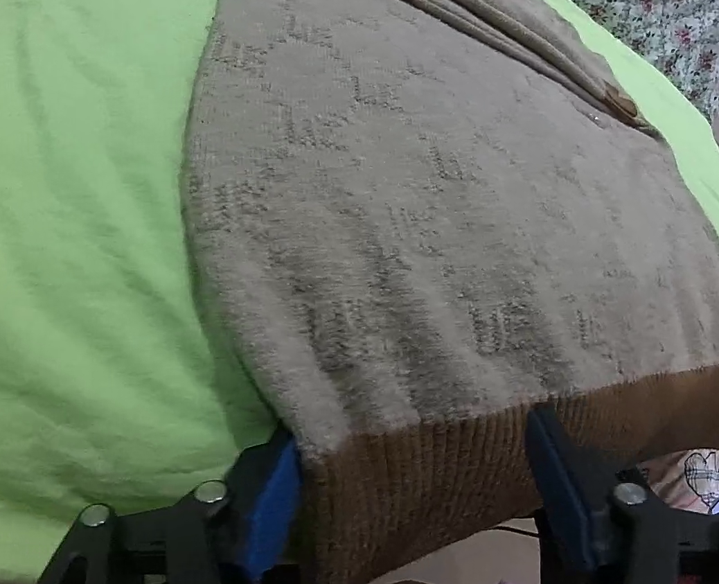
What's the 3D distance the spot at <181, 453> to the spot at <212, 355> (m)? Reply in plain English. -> I get 0.030 m.
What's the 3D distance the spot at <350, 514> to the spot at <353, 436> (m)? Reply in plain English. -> I get 0.022 m.
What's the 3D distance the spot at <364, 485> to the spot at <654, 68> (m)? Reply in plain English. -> I get 1.006 m.
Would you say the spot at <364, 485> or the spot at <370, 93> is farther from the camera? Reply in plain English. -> The spot at <370, 93> is more distant.
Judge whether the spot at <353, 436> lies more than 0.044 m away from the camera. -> yes
